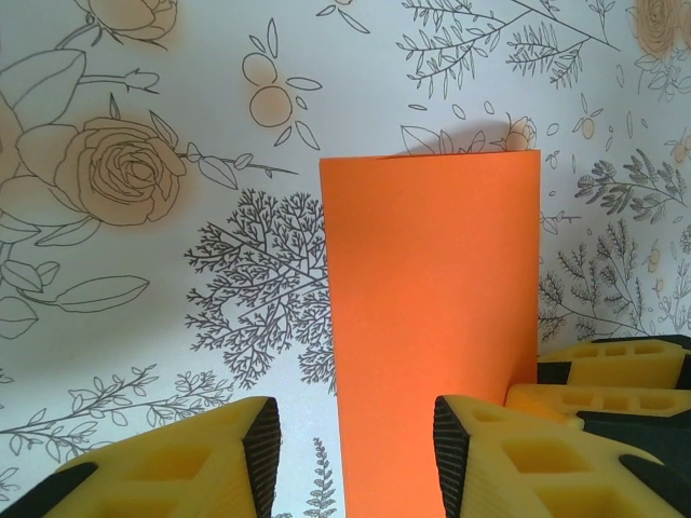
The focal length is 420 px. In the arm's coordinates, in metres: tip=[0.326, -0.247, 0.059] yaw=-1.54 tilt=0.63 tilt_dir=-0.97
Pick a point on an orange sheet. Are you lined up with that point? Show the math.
Orange sheet: pixel (433, 236)
Going straight down, the gripper lands at: (282, 354)
Offset right in the picture ≈ 0.058 m
Offset up in the picture ≈ 0.034 m
Picture right, in the arm's axes = (cos(yaw), sin(yaw)) = (cos(-1.54), sin(-1.54)) = (0.031, -1.000)
Picture up, in the arm's axes = (-sin(yaw), cos(yaw)) = (1.000, 0.031)
Move = offset right · picture right + offset up · picture up = 0.058 · (0.031, -1.000) + 0.034 · (1.000, 0.031) = (0.036, -0.057) m
Goal = tip + move = (0.326, -0.247) + (0.036, -0.057) = (0.362, -0.304) m
Distance to move = √(0.036² + (-0.057)²) = 0.067 m
Lined up (within 0.02 m)? 0.067 ≥ 0.02, so no
